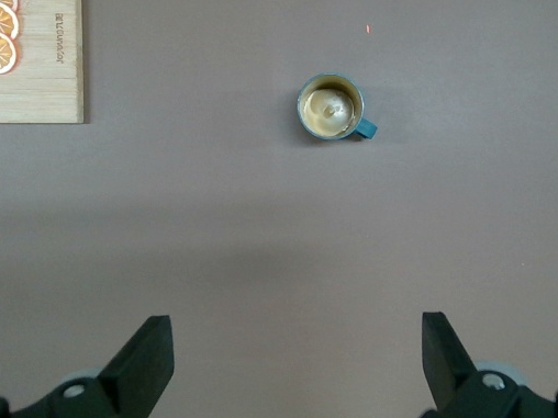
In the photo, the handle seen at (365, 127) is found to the right of the gripper.
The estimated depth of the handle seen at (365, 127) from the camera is 585 mm.
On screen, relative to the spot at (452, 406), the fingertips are higher.
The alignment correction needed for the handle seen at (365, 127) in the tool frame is 69 mm right and 65 mm up.
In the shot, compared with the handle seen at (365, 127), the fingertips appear lower.
